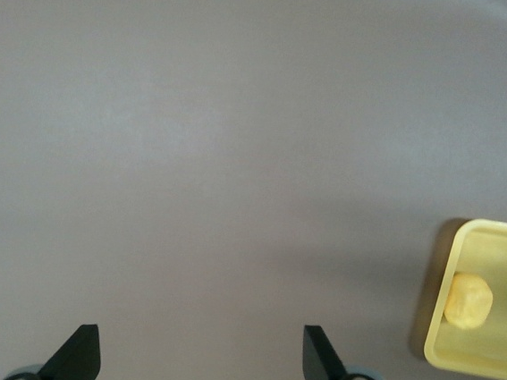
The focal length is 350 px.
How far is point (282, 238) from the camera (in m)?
0.606
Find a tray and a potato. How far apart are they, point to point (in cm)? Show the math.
Tray: at (460, 353), depth: about 61.4 cm
Potato: at (468, 302), depth: about 56.0 cm
Offset in the image plane: about 10.8 cm
Depth offset = 61.4 - 56.0 = 5.4 cm
Total distance = sqrt(offset in the image plane^2 + depth offset^2) = sqrt(10.8^2 + 5.4^2) = 12.1 cm
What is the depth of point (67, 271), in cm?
65.5
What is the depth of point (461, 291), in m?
0.567
